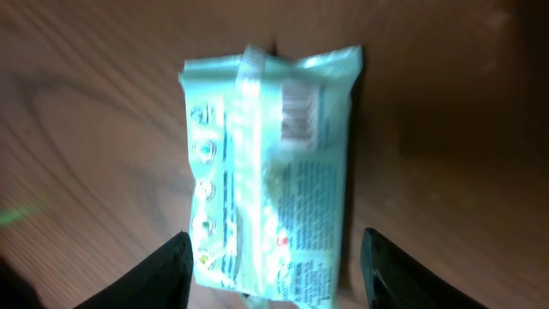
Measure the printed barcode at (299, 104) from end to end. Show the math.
Physical size ≈ 2.8 cm
Edge pixels: (299, 146), (300, 81)
Size in pixels = sqrt((300 - 299)^2 + (146 - 81)^2) = 65 px
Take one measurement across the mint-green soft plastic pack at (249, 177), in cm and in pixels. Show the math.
Physical size ≈ 7.1 cm
Edge pixels: (195, 177), (345, 177)
Size in pixels = 345 - 195 = 150 px
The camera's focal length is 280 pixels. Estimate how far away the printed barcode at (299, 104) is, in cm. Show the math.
Depth = focal length * physical size / size in pixels = 280 * 2.8 / 65 = 12.1 cm
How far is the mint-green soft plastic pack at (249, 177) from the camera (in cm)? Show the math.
Depth = focal length * physical size / size in pixels = 280 * 7.1 / 150 = 13.3 cm
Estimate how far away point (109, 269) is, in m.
0.199
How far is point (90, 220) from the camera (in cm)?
19.5
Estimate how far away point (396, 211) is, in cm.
13.3
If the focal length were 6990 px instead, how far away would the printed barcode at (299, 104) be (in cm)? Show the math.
Depth = focal length * physical size / size in pixels = 6990 * 2.8 / 65 = 301.1 cm
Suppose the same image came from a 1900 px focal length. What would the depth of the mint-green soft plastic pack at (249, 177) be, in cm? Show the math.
Depth = focal length * physical size / size in pixels = 1900 * 7.1 / 150 = 89.9 cm
